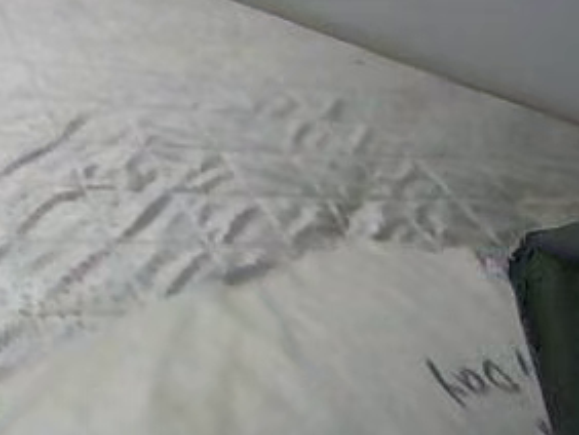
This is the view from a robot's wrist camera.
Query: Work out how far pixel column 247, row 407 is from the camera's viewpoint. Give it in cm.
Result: Roughly 40.8 centimetres.
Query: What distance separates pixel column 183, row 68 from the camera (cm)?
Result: 116.9 centimetres or so.
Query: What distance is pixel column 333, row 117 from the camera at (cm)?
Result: About 116.6 centimetres.
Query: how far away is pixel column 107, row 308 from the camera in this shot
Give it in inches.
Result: Roughly 27.6 inches.
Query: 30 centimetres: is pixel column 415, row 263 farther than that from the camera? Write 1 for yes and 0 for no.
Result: 1
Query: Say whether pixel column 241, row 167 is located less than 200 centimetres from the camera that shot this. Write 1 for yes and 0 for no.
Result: 1
